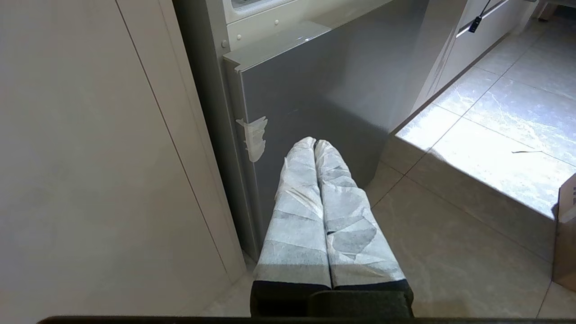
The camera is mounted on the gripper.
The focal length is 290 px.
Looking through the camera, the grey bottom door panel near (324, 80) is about 55.8 centimeters away.
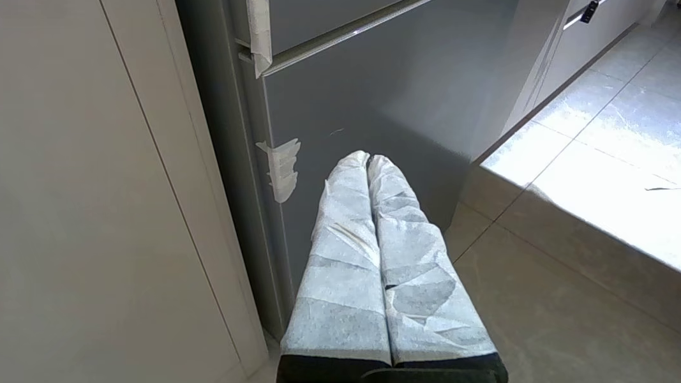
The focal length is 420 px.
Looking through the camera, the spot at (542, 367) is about 98.4 centimeters away.
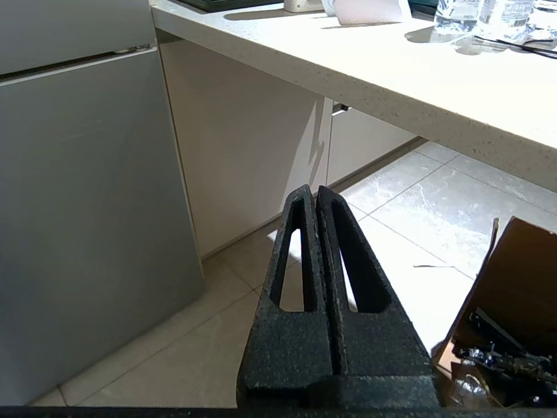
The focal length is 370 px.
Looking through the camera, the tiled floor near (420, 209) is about 152.5 centimeters away.
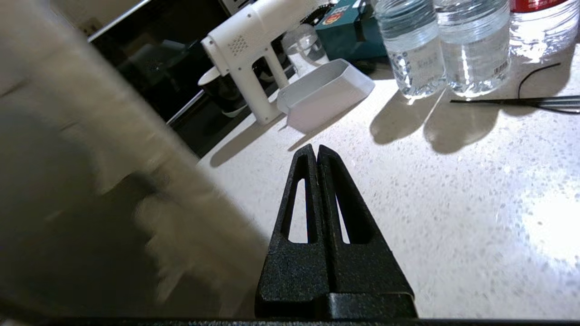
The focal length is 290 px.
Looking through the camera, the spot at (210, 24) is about 82.8 centimeters away.
